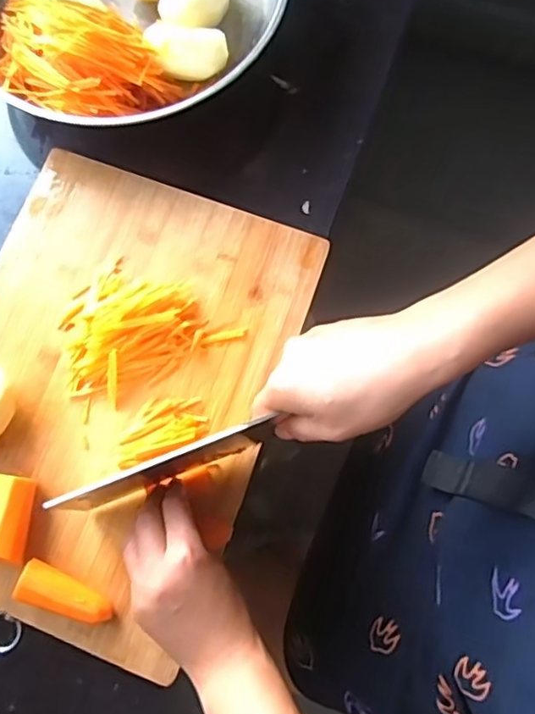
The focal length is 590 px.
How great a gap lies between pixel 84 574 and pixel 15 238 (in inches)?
11.43

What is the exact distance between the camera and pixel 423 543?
1.742ft

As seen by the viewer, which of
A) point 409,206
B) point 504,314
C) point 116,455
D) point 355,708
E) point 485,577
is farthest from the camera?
point 409,206

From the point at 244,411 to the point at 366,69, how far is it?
357 mm

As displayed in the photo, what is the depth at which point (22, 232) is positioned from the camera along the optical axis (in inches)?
20.02

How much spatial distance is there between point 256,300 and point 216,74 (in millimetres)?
234

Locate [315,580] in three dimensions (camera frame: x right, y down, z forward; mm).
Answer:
(44, 216, 584)

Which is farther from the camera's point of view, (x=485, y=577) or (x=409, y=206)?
(x=409, y=206)

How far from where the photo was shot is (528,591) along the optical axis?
38.2 cm

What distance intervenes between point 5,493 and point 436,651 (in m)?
0.353

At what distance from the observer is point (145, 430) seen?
1.531 feet

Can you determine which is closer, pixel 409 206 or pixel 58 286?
pixel 58 286

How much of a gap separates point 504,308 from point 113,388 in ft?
0.971

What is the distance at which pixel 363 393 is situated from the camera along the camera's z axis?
344 millimetres

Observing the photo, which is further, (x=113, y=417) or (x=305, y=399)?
(x=113, y=417)

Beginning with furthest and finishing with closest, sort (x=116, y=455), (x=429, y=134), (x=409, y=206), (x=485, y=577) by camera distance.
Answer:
(x=409, y=206) → (x=429, y=134) → (x=116, y=455) → (x=485, y=577)

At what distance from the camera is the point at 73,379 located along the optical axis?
0.474 meters

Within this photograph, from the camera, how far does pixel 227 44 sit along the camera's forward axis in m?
0.550

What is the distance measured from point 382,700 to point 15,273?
1.566ft

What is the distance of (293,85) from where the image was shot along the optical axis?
568 millimetres

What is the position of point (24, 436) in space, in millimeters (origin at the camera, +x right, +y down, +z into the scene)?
(-200, 64, 471)

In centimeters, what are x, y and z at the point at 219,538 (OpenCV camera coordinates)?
(-3.8, 13.7, 45.3)

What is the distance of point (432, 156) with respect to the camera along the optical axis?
1.687 m
